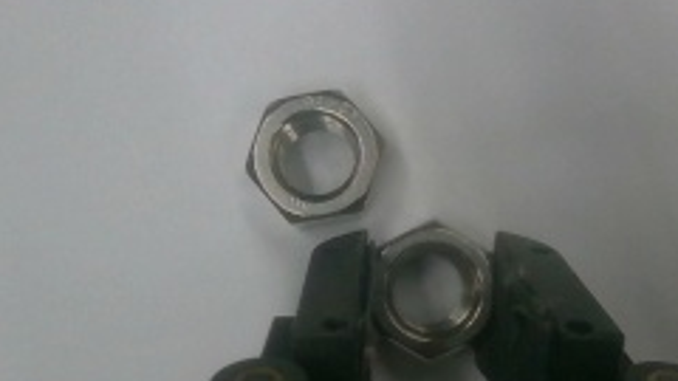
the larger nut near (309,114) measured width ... 0.023 m
